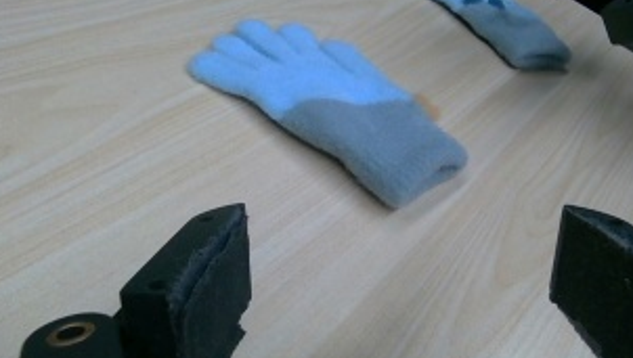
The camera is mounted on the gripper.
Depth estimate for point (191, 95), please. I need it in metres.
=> 0.22 m.
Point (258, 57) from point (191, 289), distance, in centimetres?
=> 18 cm.
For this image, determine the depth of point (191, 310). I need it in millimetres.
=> 71 mm.
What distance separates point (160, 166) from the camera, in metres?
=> 0.18 m.
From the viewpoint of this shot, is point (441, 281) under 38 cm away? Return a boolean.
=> True
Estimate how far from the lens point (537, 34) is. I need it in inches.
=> 12 in.
